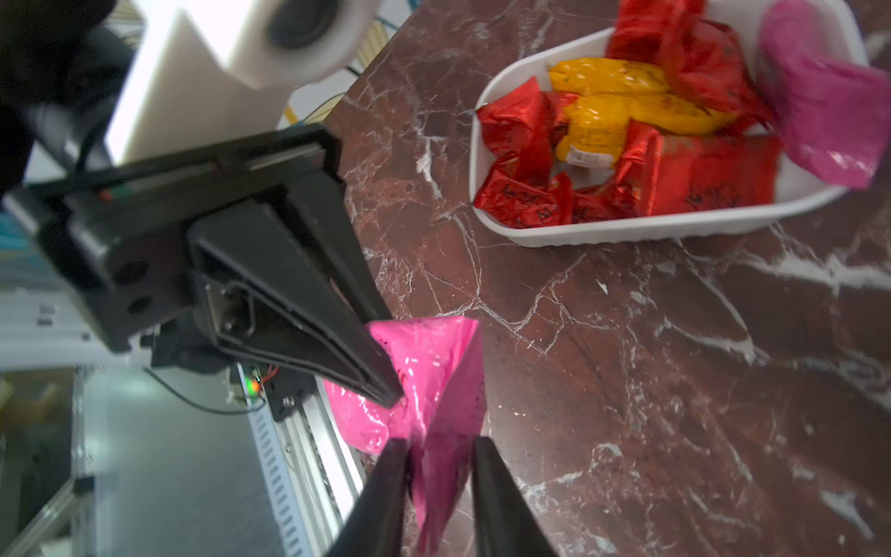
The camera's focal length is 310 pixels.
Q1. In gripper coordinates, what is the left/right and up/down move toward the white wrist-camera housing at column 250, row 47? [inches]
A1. left 1.6 inches, up 3.9 inches

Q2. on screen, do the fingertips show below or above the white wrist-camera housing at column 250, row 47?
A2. below

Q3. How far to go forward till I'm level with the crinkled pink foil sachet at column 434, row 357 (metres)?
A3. 0.011 metres

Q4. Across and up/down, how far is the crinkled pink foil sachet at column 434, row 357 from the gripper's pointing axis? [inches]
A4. left 0.1 inches, up 1.0 inches

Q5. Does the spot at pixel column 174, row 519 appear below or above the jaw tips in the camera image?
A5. below

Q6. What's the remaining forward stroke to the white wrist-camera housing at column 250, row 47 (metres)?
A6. 0.017 metres

